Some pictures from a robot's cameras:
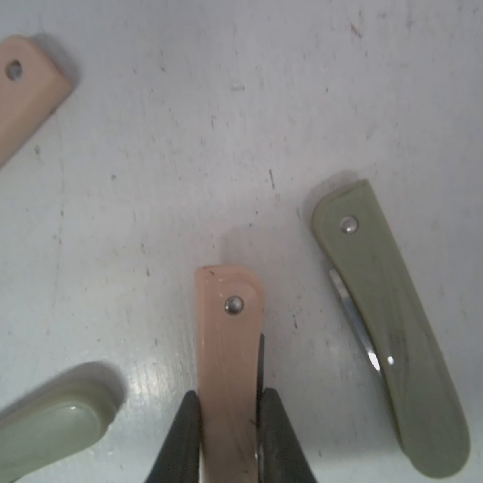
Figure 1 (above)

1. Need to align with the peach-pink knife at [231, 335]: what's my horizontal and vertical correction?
right: 0.3 centimetres; up: 2.8 centimetres
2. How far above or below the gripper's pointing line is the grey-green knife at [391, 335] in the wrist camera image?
up: 2.7 centimetres
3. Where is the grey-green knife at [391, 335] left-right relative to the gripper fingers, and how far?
right: 5.4 centimetres
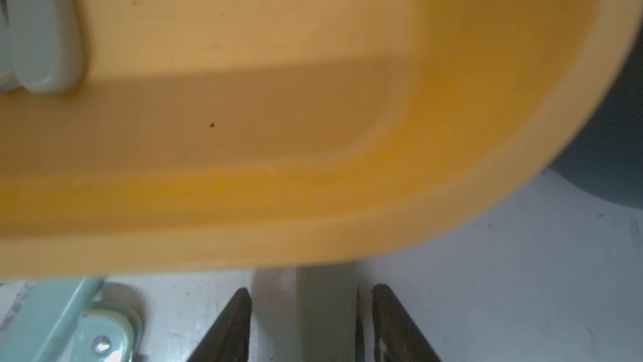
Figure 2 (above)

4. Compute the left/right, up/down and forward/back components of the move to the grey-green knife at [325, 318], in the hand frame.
right: 1.0 centimetres; down: 0.5 centimetres; back: 0.3 centimetres
